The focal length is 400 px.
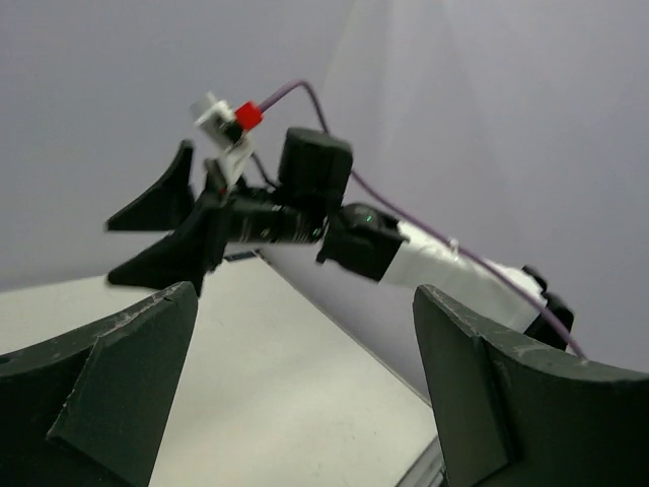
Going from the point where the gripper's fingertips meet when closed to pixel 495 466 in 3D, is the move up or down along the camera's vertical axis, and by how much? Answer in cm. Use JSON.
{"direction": "down", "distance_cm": 2.8}

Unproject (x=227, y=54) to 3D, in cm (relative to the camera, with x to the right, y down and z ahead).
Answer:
(-17.8, -38.6, 79.2)

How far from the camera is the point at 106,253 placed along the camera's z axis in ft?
2.79

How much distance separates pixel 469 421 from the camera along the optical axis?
0.09 metres

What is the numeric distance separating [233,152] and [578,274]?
0.67 meters

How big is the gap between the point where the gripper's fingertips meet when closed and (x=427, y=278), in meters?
0.30

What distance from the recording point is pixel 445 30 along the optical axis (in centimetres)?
80.7

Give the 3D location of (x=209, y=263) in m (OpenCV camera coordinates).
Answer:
(-0.095, 0.014, 0.352)

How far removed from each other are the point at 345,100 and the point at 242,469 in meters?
0.82

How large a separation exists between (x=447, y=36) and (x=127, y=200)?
29.02 inches

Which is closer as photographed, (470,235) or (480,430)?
(480,430)

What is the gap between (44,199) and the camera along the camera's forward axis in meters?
0.70

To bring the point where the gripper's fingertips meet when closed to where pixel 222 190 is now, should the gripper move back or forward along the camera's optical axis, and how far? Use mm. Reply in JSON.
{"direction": "forward", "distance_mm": 194}

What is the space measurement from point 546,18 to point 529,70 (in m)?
0.09

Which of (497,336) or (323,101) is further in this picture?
(323,101)

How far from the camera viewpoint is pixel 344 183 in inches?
15.79

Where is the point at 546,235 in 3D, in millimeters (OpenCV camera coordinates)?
(429, -21, 738)

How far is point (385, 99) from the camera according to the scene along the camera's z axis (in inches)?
36.08

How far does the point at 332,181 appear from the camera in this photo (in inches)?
15.57

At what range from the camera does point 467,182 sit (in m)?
0.82

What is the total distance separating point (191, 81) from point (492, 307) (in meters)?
0.67

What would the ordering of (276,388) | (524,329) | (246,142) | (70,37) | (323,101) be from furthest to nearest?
(323,101) → (276,388) → (70,37) → (524,329) → (246,142)

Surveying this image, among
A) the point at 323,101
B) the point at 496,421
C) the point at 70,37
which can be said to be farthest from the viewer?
the point at 323,101

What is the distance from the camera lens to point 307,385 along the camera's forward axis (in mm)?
814

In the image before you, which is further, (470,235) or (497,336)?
(470,235)

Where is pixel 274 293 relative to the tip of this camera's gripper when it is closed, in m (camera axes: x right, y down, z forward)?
(-0.106, 0.104, 0.893)

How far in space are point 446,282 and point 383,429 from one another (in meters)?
0.48
